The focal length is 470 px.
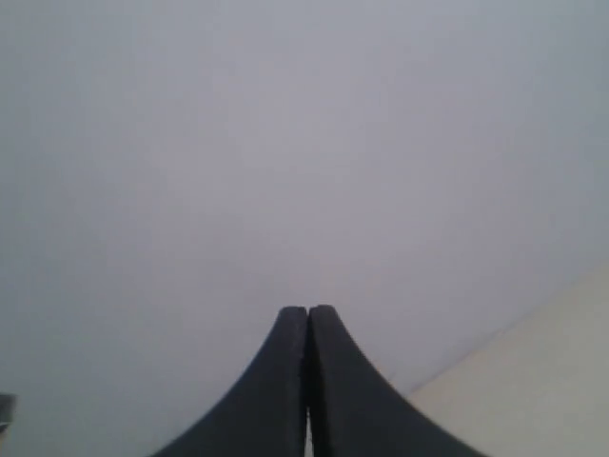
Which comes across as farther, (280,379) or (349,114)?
(349,114)

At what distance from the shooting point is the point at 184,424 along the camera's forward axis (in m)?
0.576

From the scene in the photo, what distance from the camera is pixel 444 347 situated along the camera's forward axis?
0.577 m

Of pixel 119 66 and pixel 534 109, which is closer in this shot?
pixel 119 66

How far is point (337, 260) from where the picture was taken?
1.775 feet

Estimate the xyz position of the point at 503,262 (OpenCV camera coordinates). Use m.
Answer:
(0.236, 0.061, 0.556)

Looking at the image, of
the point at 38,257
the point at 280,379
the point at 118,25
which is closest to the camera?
the point at 280,379

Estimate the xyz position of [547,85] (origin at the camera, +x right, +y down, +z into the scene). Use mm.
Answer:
(263, -135, 510)

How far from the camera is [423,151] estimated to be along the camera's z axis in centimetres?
51.8

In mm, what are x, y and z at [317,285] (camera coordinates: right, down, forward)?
(17, 87, 547)

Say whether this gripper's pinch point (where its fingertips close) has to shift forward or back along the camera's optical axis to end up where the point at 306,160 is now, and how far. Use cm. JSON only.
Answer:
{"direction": "forward", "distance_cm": 38.9}

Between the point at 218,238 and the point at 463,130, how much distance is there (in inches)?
11.61

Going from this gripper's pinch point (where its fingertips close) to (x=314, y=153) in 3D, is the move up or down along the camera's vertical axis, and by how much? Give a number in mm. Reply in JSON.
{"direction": "up", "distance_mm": 95}

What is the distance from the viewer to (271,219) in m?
0.522

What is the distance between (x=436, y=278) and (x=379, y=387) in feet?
1.636

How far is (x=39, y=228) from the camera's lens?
50.4 cm

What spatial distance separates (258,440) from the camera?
0.064m

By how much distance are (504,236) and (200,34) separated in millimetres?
401

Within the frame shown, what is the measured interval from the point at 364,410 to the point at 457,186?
490 millimetres

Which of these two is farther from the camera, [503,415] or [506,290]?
[506,290]

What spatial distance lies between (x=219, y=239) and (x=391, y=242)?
7.73 inches

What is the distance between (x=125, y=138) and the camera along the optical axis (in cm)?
48.5

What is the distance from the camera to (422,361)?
57.9 cm

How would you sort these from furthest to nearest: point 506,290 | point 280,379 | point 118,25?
point 506,290
point 118,25
point 280,379

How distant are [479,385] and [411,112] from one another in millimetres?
325

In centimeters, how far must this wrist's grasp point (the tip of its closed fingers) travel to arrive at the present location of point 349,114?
40.7

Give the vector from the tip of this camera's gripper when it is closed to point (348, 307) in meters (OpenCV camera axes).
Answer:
(0.053, 0.082, 0.436)
